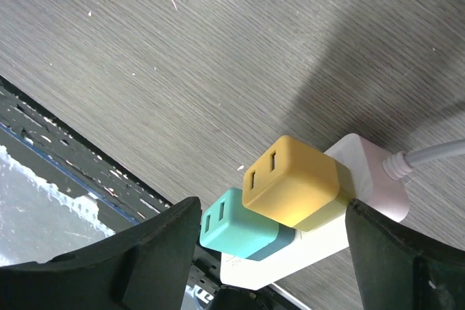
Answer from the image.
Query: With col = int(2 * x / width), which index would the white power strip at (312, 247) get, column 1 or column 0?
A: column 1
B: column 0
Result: A
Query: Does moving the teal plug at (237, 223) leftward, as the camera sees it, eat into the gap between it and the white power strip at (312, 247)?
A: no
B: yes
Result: A
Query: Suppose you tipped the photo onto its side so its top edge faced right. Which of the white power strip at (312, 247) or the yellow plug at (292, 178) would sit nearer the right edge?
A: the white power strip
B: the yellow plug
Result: B
